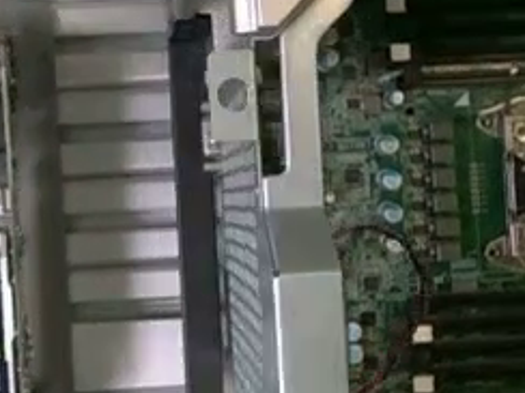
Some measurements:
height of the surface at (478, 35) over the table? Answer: 1.8 cm
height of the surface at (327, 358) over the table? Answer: 16.9 cm
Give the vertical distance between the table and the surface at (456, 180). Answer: 1.6 cm
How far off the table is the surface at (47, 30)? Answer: 0.0 cm
